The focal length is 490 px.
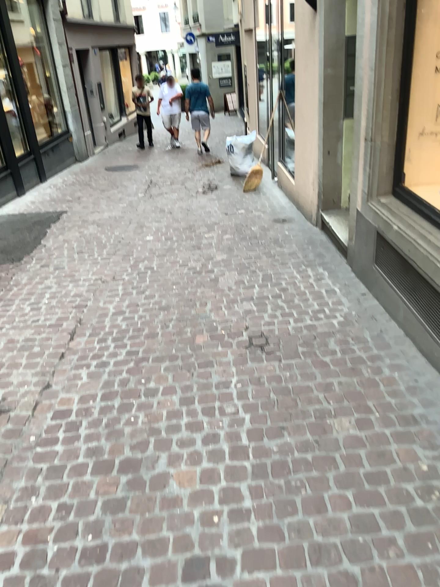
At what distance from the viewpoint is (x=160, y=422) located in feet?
7.73

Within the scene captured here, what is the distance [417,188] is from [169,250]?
2.31 metres

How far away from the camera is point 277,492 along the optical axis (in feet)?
6.19

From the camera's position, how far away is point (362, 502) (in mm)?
1799

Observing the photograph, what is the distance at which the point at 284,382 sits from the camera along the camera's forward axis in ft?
8.39

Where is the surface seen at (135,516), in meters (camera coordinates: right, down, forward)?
(-0.32, 0.87, 1.86)

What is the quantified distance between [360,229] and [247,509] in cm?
232

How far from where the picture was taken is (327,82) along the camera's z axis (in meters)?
4.42

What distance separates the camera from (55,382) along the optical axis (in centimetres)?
277

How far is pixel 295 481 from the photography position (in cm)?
193

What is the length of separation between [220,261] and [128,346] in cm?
146

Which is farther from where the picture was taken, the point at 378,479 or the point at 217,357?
the point at 217,357

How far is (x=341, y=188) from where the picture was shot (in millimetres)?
4574

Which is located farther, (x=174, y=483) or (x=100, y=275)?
(x=100, y=275)

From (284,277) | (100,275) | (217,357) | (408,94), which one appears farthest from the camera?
(100,275)

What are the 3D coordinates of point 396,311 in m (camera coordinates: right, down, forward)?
(1.12, 0.16, 3.06)

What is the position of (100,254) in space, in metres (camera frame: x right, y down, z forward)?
(-1.14, -0.31, 4.70)

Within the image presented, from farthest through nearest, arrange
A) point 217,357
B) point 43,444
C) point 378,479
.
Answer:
point 217,357
point 43,444
point 378,479

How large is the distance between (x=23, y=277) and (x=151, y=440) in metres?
2.63

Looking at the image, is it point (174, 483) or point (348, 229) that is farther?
point (348, 229)

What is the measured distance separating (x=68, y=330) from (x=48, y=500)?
59.3 inches

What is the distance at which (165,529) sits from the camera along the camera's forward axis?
5.85ft

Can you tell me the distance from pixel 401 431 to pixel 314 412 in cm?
39
